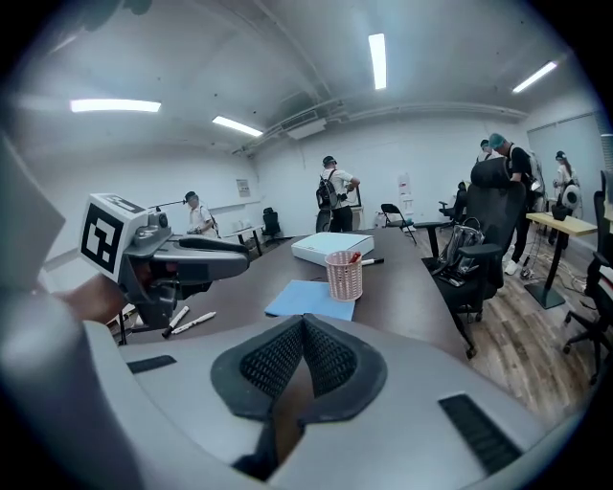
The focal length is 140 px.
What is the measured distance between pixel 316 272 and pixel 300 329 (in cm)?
43.2

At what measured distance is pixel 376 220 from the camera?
3367mm

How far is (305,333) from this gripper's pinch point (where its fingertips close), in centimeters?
1.9

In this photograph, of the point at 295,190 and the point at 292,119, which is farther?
the point at 295,190

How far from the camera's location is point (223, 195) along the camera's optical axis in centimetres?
358.9

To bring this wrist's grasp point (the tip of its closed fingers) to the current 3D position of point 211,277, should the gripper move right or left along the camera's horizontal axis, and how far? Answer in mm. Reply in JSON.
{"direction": "left", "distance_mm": 93}

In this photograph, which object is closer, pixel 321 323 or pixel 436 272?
pixel 321 323

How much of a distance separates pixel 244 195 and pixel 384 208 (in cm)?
389.2

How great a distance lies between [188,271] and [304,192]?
166.44 inches

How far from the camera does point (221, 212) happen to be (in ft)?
11.66

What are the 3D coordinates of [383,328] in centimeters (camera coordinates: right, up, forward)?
(14.9, -16.6, 23.2)

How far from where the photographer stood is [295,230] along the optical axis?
4503 millimetres

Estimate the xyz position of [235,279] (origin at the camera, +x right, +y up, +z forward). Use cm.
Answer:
(-31.5, -17.0, 60.1)

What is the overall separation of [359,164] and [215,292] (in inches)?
152.20

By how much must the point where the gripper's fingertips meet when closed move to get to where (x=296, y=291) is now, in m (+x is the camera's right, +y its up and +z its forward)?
(-0.019, -0.092, 0.302)

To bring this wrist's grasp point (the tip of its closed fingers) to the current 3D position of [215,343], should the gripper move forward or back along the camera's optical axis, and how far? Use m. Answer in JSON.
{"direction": "back", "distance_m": 0.049}

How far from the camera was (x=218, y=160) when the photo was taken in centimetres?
340.9

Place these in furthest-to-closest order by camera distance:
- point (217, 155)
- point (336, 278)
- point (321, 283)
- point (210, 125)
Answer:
1. point (217, 155)
2. point (210, 125)
3. point (321, 283)
4. point (336, 278)

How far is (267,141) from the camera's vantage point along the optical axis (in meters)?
4.13

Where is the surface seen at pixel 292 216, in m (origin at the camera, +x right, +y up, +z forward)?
(-0.393, 0.791, 4.439)

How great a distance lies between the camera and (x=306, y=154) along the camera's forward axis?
3.74 m

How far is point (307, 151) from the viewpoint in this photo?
3.71m

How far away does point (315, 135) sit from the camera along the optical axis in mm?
3483

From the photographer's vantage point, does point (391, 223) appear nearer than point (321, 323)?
No

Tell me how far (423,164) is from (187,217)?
548.6 cm

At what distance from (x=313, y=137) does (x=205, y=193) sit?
3.27 m

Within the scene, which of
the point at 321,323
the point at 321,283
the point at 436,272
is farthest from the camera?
the point at 436,272
